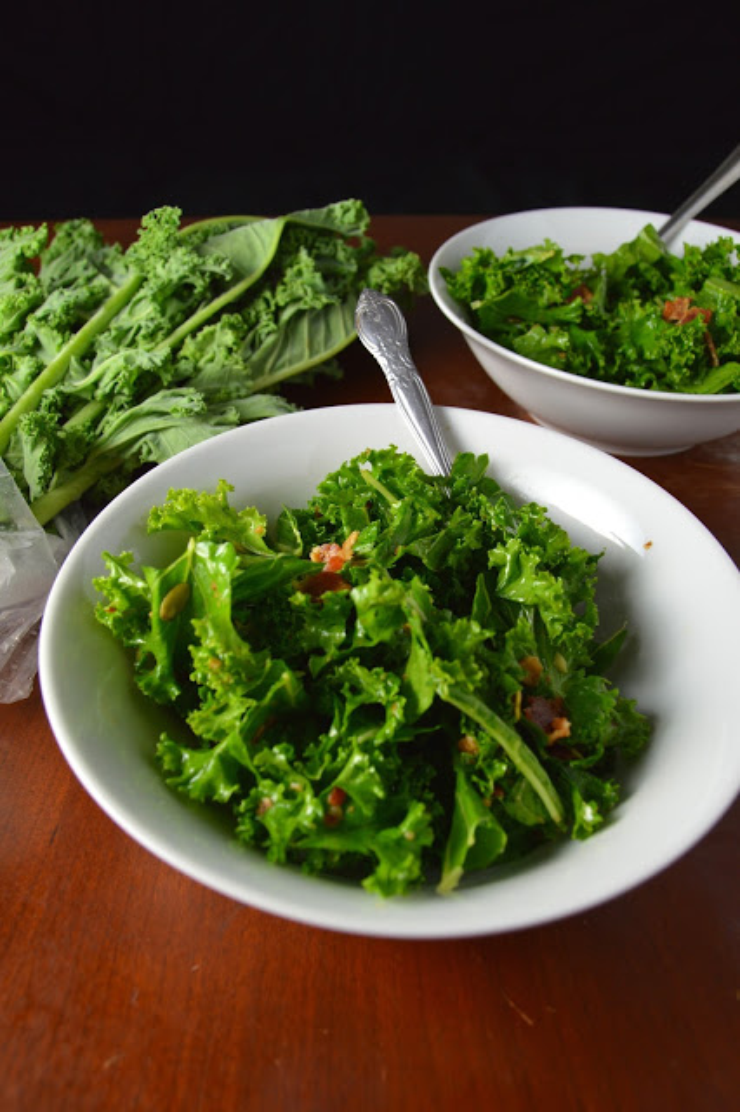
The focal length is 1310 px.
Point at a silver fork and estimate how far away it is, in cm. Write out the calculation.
Location: (402, 372)
Endpoints: (365, 291), (445, 473)
Span in pixels = sqrt((445 - 365)**2 + (473 - 291)**2) = 199 px
Real span ~ 6.5 cm
Distance from the camera = focal length * real span / span in pixels = 1310 * 6.5 / 199 = 42.8 cm
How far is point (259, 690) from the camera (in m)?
0.32
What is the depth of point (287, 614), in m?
0.33
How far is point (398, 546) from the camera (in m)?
0.35
